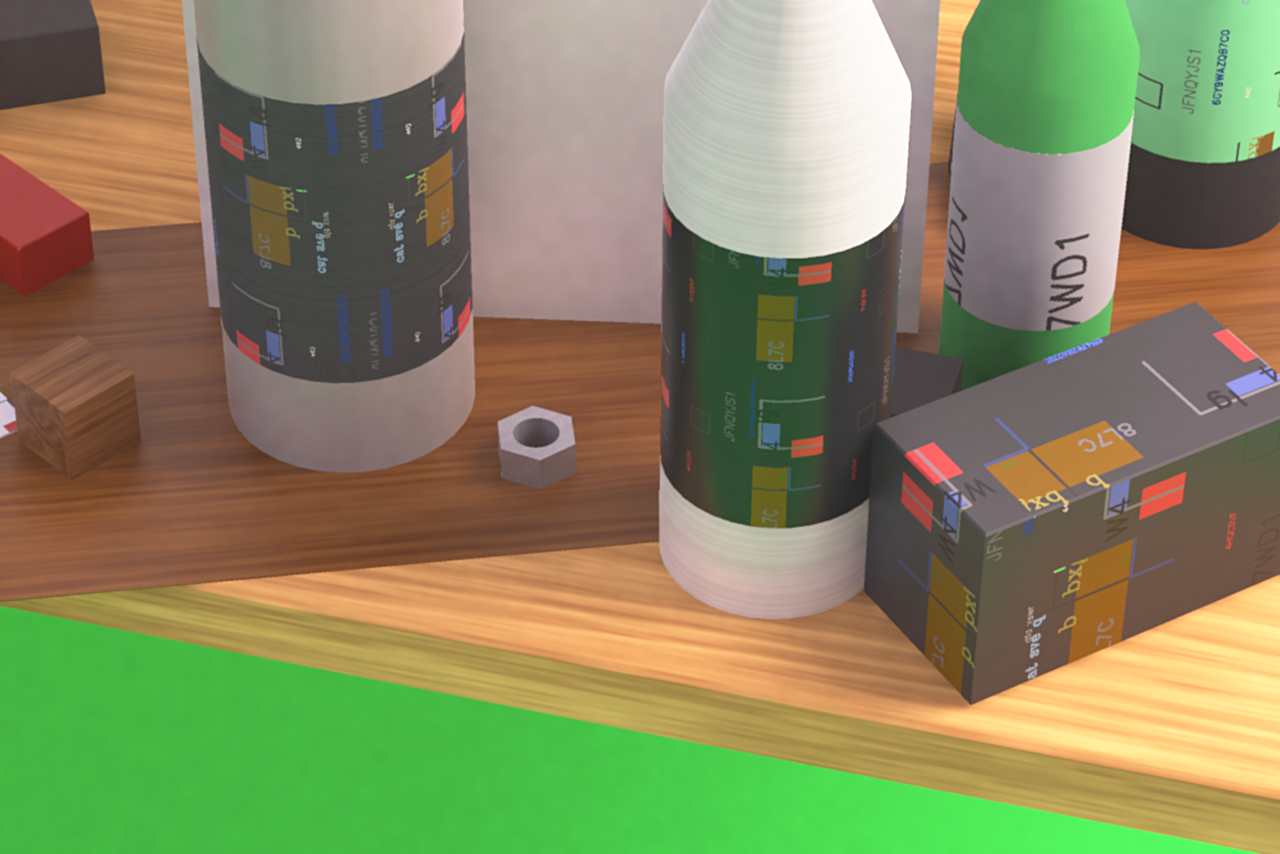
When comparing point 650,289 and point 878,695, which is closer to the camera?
point 878,695

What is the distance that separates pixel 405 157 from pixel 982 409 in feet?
0.67

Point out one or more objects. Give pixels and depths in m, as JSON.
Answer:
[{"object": "block", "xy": [75, 407], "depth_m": 1.249}]

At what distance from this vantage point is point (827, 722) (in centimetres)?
118.6

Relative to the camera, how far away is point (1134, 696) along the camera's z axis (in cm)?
118.6

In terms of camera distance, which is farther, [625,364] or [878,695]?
[625,364]

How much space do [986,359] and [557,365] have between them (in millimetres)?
155

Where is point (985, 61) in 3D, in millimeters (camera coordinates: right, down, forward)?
(115, -121, 1213)

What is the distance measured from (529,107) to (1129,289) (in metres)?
0.24

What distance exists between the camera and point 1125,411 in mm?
1181

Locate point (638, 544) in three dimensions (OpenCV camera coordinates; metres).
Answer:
(-0.001, 0.040, 1.242)

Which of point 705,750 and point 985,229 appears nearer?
point 985,229

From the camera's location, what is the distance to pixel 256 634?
4.042 ft

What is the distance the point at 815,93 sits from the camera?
1.09 meters

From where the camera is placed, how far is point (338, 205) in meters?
1.20

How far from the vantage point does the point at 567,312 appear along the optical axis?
4.377 ft

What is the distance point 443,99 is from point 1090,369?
23.0cm

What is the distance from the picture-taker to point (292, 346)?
123.7 centimetres
